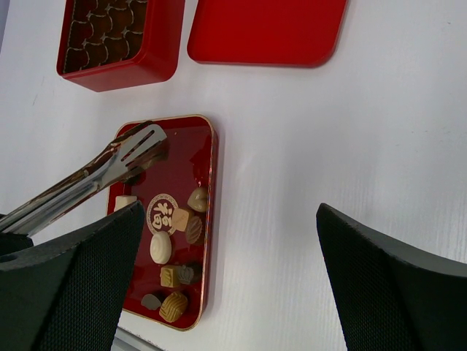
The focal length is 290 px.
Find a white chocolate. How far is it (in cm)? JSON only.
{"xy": [161, 245], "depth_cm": 33.9}
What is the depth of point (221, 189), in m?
0.323
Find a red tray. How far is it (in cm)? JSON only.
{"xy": [188, 168], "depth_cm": 34.7}
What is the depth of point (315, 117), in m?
0.279
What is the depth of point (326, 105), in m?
0.275
